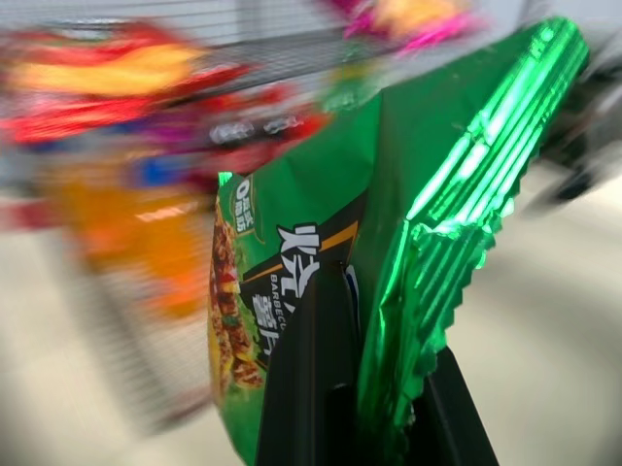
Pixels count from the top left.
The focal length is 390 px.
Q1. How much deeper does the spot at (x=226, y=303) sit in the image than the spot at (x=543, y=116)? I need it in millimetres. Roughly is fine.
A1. 98 mm

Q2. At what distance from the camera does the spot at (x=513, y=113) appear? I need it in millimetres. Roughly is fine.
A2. 61 mm

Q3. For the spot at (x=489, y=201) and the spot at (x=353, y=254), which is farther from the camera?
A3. The spot at (x=353, y=254)

